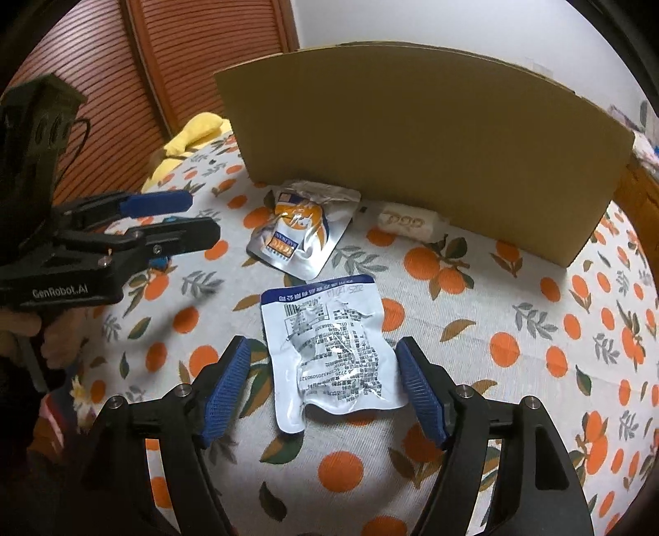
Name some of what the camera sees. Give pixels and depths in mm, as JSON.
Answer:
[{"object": "white pouch", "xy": [333, 354], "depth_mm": 112}, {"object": "pale snack", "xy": [407, 222], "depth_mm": 158}, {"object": "box", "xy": [419, 144], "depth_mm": 132}, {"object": "silver-and-orange pouch", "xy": [300, 230], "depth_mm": 163}]

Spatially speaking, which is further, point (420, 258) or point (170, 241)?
point (420, 258)

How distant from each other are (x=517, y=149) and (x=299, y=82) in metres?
0.139

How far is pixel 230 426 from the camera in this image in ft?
0.348

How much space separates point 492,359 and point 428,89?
148mm

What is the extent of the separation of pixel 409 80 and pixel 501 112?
52 mm

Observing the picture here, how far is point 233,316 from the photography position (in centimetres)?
14.8

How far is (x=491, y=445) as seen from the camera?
80mm

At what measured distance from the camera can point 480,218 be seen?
14.9 cm

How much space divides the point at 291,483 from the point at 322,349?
6.9 cm

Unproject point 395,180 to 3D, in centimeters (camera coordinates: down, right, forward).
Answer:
(-6.4, 5.0, 16.4)

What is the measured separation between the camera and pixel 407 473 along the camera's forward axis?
8.3 cm

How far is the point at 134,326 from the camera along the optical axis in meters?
0.152

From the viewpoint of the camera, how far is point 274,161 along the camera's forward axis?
20.4 cm

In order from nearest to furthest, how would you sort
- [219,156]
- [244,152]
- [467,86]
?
[467,86]
[244,152]
[219,156]

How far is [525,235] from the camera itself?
0.442 ft

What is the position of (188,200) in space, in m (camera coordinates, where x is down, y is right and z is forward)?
(-0.058, -0.107, 0.176)

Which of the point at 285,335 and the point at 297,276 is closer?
the point at 285,335
